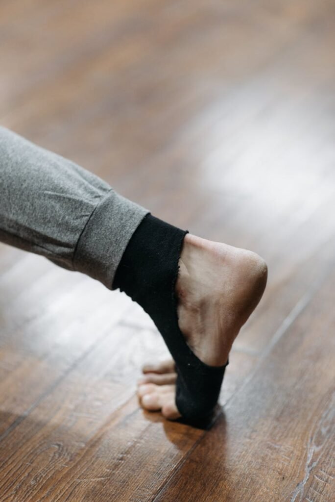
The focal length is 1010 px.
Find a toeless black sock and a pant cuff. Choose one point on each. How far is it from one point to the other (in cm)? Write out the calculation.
Toeless black sock: at (162, 303), depth ≈ 111.3 cm
Pant cuff: at (107, 237), depth ≈ 108.3 cm
Gap in the image plane ≈ 9.3 cm
Depth gap = 111.3 - 108.3 = 3.0 cm
Total distance = √(gap in the image plane² + depth gap²) = √(9.3² + 3.0²) = 9.8 cm
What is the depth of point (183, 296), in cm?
111.4
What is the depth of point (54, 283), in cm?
148.7
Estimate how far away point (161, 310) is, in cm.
111.9
